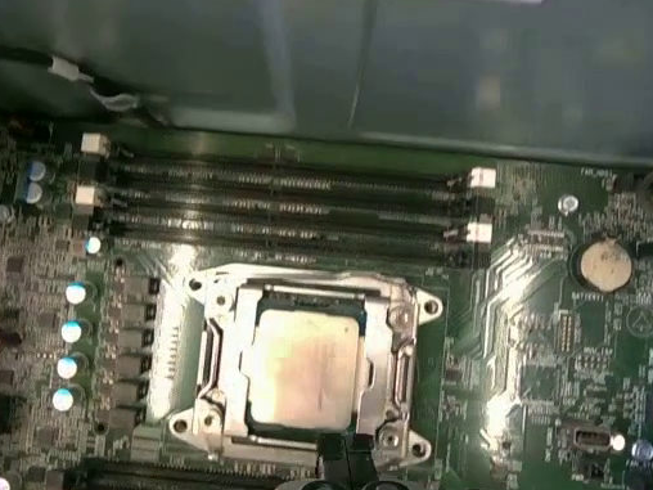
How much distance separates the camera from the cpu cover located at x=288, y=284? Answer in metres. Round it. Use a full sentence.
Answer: The distance between the lens and the cpu cover located at x=288, y=284 is 0.20 m.
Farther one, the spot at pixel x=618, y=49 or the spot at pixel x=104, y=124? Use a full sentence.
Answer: As for the spot at pixel x=618, y=49 and the spot at pixel x=104, y=124, the farther away is the spot at pixel x=104, y=124.
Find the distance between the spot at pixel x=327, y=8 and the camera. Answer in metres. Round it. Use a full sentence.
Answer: Along the camera's viewing axis, the spot at pixel x=327, y=8 is 0.12 m out.
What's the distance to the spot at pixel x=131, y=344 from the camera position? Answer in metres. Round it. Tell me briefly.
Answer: The spot at pixel x=131, y=344 sits 0.19 m from the camera.
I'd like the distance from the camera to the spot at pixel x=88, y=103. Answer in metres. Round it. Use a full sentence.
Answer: The depth at the spot at pixel x=88, y=103 is 0.19 m.
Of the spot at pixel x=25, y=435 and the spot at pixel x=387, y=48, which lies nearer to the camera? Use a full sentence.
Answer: From the camera's viewpoint, the closer of the spot at pixel x=25, y=435 and the spot at pixel x=387, y=48 is the spot at pixel x=387, y=48.
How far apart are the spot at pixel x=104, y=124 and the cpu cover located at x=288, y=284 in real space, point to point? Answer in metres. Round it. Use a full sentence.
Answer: Going straight from the spot at pixel x=104, y=124 to the cpu cover located at x=288, y=284 covers 0.10 m.
